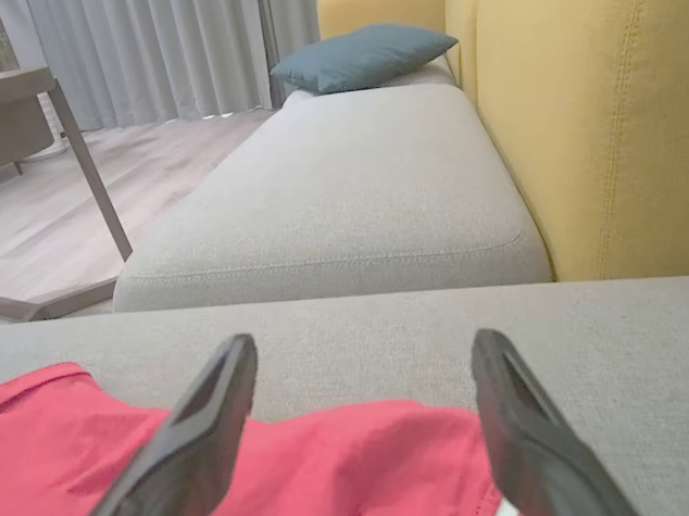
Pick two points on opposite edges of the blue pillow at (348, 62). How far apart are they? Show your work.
Real span ≈ 53.4 cm
Edge pixels: (285, 82), (442, 33)
Span in pixels = √((442 − 285)² + (82 − 33)²) = 164 px
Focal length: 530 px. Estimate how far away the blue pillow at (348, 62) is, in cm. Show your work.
Depth = focal length × real span ÷ span in pixels = 530 × 53.4 ÷ 164 = 172.6 cm
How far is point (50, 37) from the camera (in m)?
3.634
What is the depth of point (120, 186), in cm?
244.9
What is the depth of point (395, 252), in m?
0.627
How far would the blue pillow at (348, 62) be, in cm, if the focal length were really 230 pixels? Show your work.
Depth = focal length × real span ÷ span in pixels = 230 × 53.4 ÷ 164 = 74.9 cm
